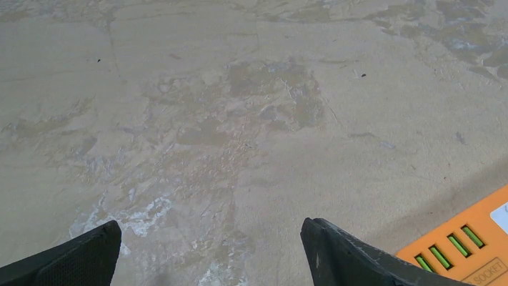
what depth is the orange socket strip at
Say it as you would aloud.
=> Fifteen centimetres.
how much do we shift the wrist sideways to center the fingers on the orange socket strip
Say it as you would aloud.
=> Right thirteen centimetres.
